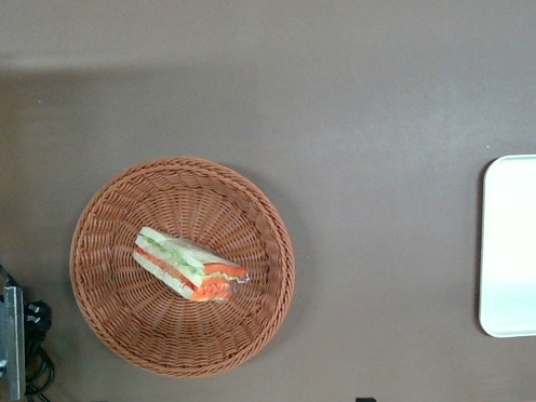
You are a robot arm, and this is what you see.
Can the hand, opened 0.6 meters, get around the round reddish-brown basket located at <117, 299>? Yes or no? yes
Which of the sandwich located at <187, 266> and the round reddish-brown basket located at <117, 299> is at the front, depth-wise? the sandwich
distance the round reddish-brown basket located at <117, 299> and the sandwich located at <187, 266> about 16.8 centimeters
